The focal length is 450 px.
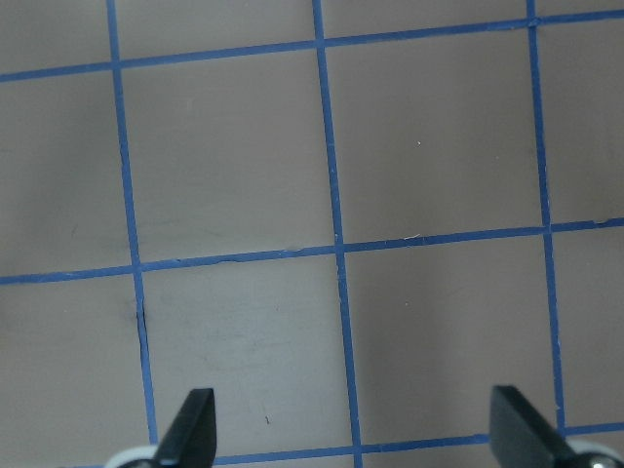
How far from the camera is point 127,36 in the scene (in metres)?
0.527

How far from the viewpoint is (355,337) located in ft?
1.738

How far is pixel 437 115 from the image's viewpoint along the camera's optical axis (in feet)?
1.710

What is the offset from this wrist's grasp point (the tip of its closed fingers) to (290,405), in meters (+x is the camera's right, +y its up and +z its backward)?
(-0.043, -0.145, -0.373)

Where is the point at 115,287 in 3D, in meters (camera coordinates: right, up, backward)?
(-0.238, -0.064, -0.535)

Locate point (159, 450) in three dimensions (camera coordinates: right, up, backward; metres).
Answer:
(-0.039, -0.054, -0.111)

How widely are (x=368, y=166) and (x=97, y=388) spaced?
417 mm

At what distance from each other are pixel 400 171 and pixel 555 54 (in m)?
0.222

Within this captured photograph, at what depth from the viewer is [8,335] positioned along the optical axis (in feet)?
1.770

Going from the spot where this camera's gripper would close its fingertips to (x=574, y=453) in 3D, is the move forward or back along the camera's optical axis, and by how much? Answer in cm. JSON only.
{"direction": "back", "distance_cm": 5.0}

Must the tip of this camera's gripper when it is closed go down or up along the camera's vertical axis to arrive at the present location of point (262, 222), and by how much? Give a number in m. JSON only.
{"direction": "up", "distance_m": 0.071}

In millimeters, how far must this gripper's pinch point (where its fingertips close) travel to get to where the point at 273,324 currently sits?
380

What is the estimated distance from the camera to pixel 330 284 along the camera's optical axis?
52.9 cm

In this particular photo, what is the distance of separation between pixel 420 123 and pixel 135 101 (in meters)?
0.335

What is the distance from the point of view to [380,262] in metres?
0.527

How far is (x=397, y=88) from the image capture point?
20.52 inches

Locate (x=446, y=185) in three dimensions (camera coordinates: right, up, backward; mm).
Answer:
(150, 55, -523)

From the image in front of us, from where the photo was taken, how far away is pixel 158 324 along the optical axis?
0.535 metres

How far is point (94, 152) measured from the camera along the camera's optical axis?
532mm

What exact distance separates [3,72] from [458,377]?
25.48 inches

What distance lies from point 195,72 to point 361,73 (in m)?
0.193

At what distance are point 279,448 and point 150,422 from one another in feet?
0.515
